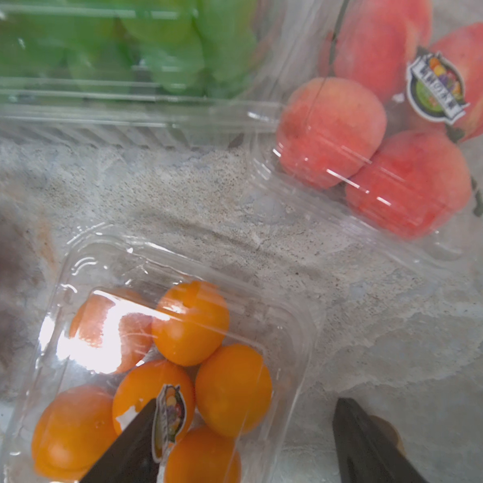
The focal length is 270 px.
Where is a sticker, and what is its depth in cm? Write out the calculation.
Pixel: (436, 84)
Opposite edges: (410, 64), (462, 116)
Span in the image = sqrt((462 - 410)^2 + (116 - 64)^2) = 74 px
Real span: about 2.7 cm
Depth = focal length * real span / span in the image = 270 * 2.7 / 74 = 9.9 cm
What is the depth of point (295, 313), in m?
0.134
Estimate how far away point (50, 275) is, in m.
0.132
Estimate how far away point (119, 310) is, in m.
0.120
